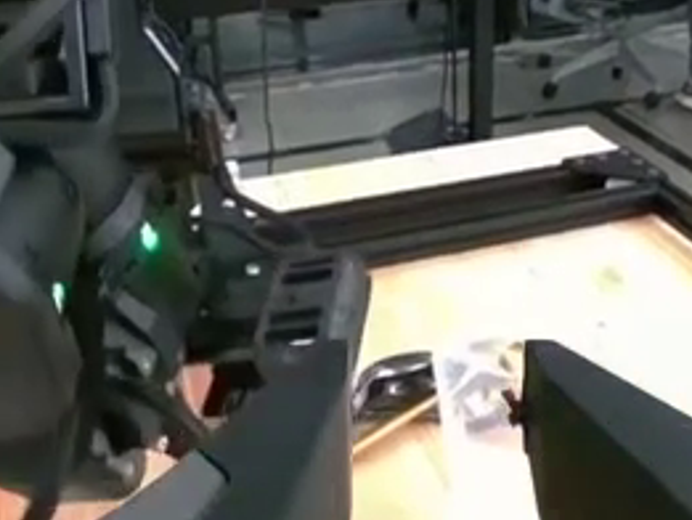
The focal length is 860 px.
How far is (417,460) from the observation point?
0.433 metres

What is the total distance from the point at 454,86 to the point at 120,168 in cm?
294.0

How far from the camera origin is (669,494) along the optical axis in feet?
0.218

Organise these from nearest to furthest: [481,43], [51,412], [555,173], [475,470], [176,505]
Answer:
[176,505] < [51,412] < [475,470] < [555,173] < [481,43]

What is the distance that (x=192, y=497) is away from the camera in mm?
67

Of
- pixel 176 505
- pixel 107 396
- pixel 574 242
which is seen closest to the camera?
pixel 176 505

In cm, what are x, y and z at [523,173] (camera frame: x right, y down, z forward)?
(14.3, -7.0, 68.6)

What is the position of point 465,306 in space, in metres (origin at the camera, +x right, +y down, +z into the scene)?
(0.077, 0.029, 0.551)

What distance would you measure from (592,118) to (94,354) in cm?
292.0

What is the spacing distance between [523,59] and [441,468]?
3140 mm

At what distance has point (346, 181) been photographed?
2.328 ft

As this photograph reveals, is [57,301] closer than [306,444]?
No

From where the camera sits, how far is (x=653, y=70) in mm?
3162

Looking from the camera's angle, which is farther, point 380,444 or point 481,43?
point 481,43

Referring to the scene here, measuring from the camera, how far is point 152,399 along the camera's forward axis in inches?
11.14

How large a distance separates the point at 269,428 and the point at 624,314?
485 mm

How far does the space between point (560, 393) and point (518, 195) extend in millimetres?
582

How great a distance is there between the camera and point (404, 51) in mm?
3525

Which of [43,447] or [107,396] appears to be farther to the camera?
[107,396]

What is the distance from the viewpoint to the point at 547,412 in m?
0.094

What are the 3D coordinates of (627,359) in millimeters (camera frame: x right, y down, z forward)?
(161, 56, 489)

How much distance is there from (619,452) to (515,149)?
69.6 cm

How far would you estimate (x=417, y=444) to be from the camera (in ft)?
1.451
